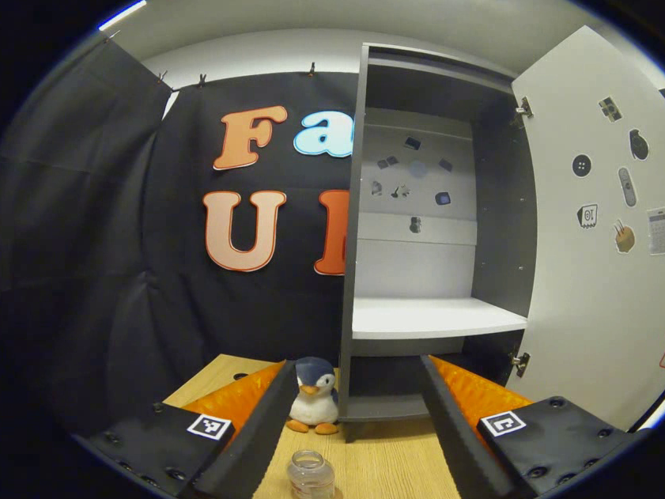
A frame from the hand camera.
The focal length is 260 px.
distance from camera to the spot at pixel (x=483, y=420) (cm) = 6.2
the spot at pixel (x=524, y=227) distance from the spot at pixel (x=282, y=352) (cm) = 83.2
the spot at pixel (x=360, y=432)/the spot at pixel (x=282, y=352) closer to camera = spot at pixel (x=360, y=432)
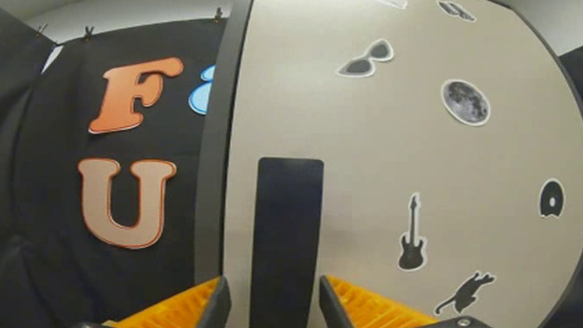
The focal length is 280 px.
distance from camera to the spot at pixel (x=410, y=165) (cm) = 17.0
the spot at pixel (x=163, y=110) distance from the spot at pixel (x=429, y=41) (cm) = 72.6
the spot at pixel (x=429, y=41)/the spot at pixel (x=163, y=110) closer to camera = spot at pixel (x=429, y=41)
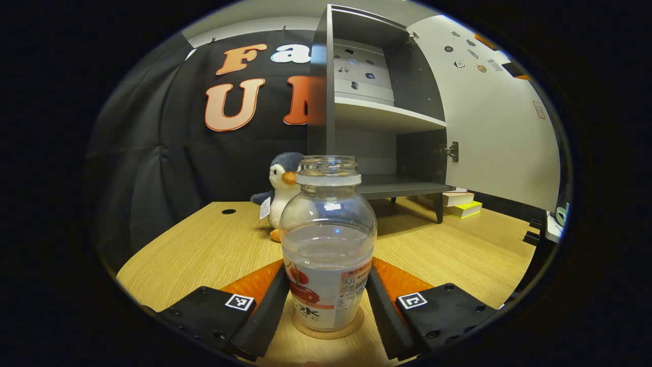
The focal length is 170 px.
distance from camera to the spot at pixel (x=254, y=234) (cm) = 37.5
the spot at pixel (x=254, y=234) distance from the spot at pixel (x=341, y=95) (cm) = 59.4
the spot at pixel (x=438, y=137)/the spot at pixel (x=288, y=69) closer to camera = spot at pixel (x=438, y=137)
